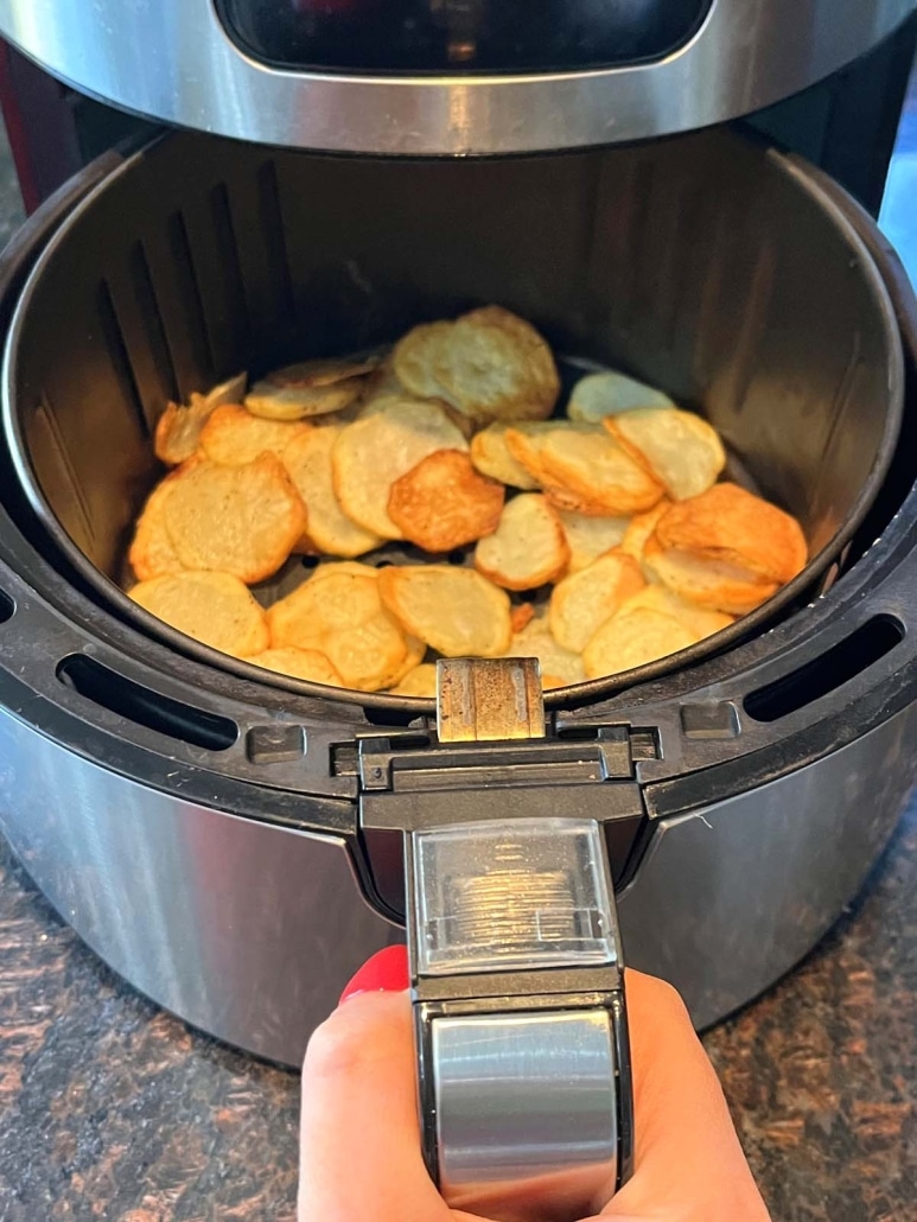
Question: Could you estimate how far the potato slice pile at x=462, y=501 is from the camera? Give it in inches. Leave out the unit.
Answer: 20.8

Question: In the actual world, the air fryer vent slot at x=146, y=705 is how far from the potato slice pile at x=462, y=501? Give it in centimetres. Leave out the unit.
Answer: 17.4

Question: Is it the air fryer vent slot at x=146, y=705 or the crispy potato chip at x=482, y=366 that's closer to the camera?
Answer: air fryer vent slot

